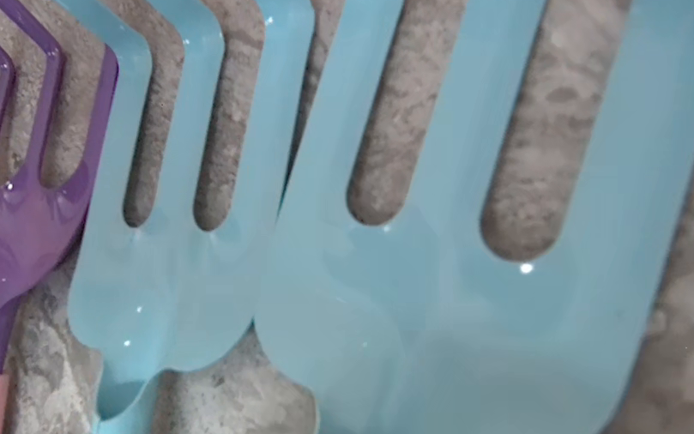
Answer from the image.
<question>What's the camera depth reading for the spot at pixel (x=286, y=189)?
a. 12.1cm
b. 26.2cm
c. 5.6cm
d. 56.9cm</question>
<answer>a</answer>
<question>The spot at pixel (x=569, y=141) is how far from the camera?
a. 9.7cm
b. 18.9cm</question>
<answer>a</answer>
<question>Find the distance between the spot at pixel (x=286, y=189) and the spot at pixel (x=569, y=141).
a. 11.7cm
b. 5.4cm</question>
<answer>b</answer>
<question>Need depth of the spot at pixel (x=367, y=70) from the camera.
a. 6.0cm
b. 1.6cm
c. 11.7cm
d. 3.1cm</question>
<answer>c</answer>
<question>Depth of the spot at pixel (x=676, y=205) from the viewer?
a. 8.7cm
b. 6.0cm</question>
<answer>a</answer>
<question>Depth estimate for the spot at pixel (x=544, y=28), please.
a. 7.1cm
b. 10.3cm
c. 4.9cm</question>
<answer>b</answer>
